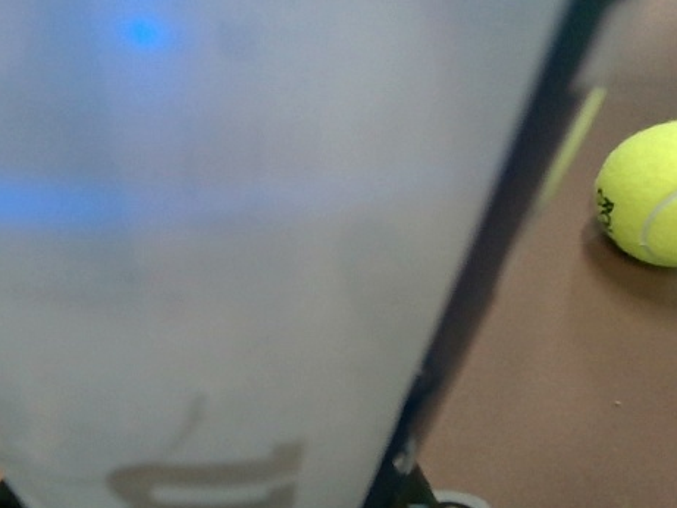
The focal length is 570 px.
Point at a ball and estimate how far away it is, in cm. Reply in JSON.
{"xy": [660, 188], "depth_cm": 24.9}
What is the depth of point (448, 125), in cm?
9.6
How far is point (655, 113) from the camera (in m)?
0.38
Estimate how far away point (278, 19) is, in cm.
7.2
